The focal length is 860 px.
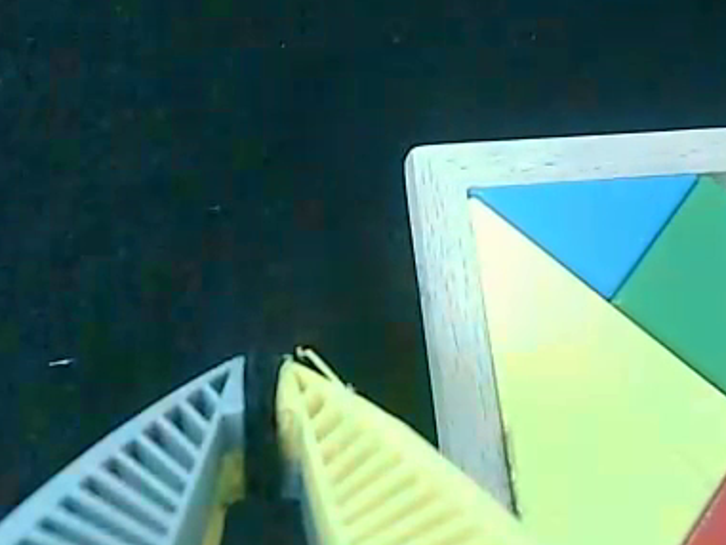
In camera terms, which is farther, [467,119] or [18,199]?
[467,119]

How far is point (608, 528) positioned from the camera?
17.0cm

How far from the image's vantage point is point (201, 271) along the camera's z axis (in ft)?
0.568

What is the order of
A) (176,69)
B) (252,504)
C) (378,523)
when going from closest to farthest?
(378,523) < (252,504) < (176,69)

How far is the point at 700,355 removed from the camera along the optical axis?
18.2 centimetres

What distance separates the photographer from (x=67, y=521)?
0.310ft

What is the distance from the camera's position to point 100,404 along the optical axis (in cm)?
16.3

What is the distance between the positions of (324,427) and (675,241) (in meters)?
0.103

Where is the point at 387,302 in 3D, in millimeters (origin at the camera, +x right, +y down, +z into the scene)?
(5, 6, 178)

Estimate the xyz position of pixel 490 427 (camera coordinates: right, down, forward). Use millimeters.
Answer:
(25, 30, 172)

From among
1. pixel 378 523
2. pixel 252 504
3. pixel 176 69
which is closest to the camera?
pixel 378 523

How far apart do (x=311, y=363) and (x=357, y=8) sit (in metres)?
0.081

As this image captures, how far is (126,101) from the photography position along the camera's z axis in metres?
0.180

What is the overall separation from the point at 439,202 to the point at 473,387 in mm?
39

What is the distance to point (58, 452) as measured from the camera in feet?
0.525

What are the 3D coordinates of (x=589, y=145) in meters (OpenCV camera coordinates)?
(0.049, -0.028, 0.191)

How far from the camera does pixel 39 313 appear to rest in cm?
16.6

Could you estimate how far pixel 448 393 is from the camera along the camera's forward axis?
17.3 centimetres

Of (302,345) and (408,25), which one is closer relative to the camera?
(302,345)

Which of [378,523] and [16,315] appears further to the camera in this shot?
[16,315]

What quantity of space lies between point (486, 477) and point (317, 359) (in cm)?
4.0

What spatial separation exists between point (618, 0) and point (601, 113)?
0.096 ft

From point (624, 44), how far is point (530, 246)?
2.20 inches
